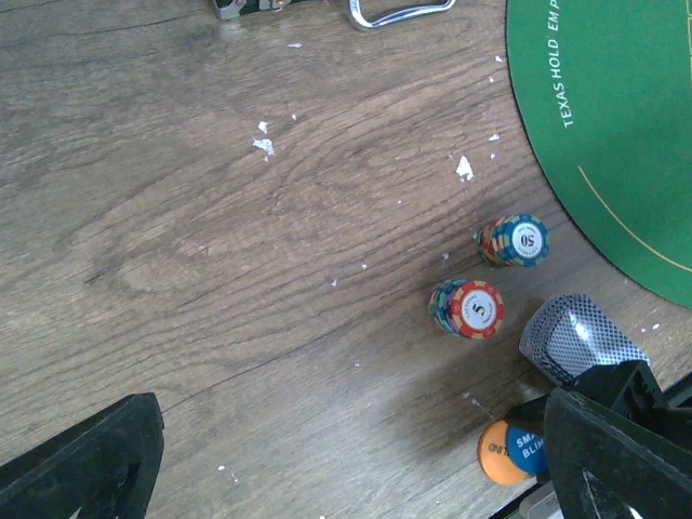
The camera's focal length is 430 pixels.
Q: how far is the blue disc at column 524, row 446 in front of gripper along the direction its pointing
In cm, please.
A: 16.6
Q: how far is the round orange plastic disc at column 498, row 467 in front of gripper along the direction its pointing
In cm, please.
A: 15.8
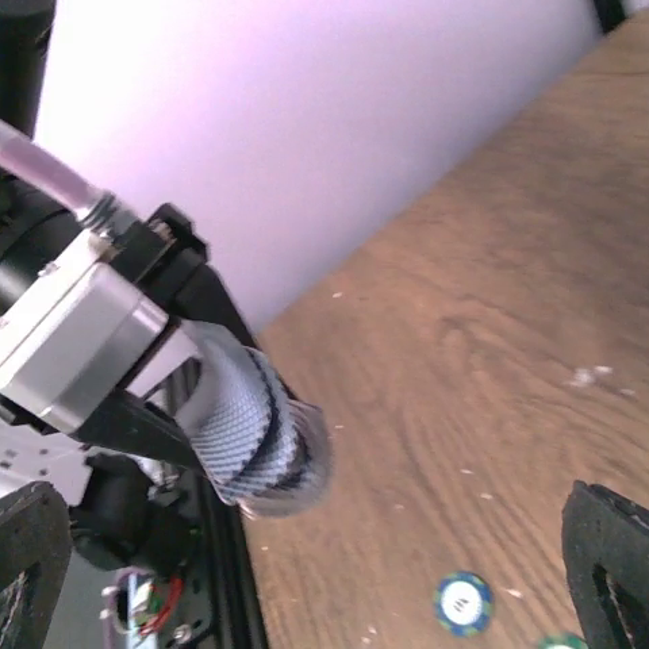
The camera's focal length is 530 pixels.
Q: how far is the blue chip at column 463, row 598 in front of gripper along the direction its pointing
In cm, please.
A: 17.3
